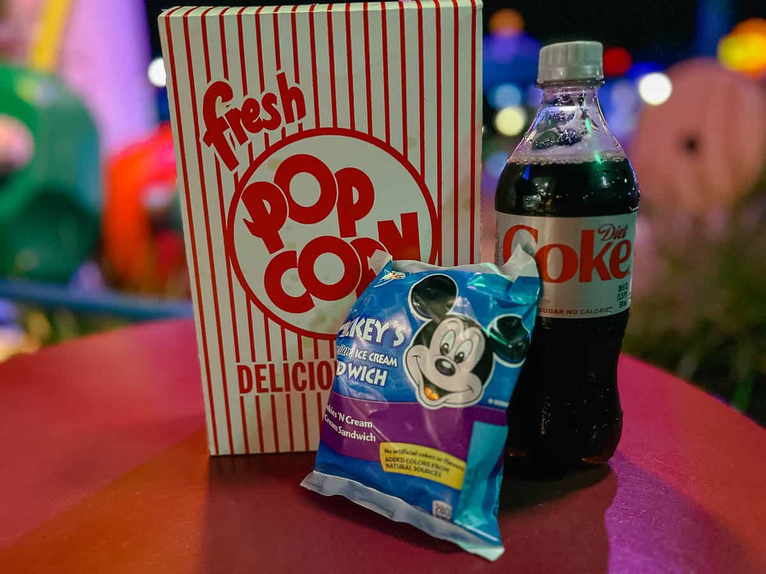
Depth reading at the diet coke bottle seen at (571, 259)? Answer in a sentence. The camera's distance to the diet coke bottle seen at (571, 259) comes out to 396 mm.
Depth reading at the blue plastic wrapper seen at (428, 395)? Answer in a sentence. The camera's distance to the blue plastic wrapper seen at (428, 395) comes out to 392 mm.
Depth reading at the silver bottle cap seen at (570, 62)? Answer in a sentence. The camera's distance to the silver bottle cap seen at (570, 62) comes out to 398 mm.
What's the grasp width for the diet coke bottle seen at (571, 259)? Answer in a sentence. To fit around the diet coke bottle seen at (571, 259), the fingers should spread 66 mm.
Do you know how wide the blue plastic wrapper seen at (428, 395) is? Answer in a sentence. The real-world width of the blue plastic wrapper seen at (428, 395) is close to 83 mm.
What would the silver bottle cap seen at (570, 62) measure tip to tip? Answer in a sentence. Measured along its longest side, the silver bottle cap seen at (570, 62) is about 31 mm.
